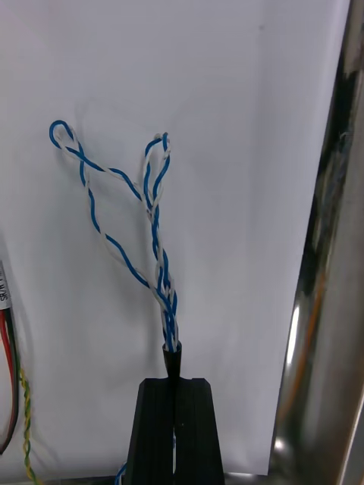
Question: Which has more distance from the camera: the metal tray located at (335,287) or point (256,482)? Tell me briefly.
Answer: Probably point (256,482).

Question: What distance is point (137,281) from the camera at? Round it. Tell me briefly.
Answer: The depth is 12 cm.

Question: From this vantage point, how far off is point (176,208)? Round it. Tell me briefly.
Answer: It's 11 cm away.

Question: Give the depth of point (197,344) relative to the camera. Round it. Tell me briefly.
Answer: Looks like 13 cm.

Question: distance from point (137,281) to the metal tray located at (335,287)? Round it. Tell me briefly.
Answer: They're about 8 cm apart.

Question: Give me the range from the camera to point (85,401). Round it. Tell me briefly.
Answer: Somewhere near 14 cm.

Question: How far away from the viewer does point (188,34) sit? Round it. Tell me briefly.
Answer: About 9 cm from the camera.

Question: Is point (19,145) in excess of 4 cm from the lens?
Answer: yes

